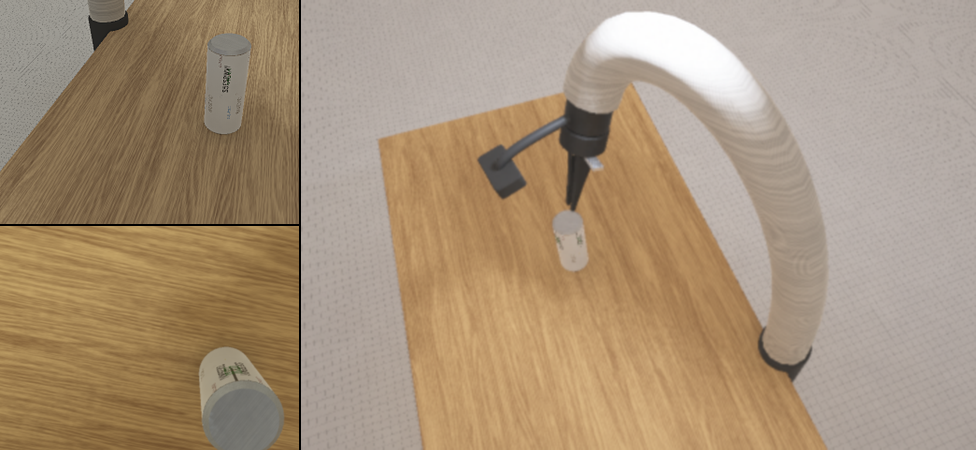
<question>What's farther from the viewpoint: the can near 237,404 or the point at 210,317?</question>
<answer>The point at 210,317 is farther.</answer>
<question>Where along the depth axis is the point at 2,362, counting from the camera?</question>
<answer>37.0cm.</answer>
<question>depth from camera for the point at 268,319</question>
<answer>Depth: 32.9cm.</answer>
